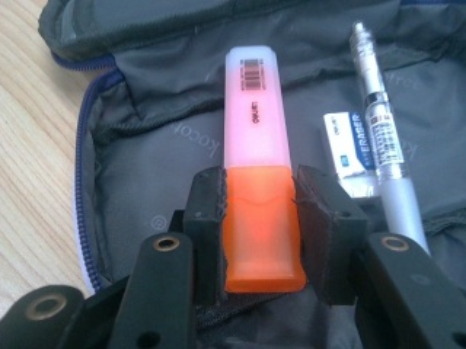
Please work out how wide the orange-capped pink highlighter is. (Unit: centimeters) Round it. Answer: 2 centimeters
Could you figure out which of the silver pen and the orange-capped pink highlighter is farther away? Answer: the silver pen
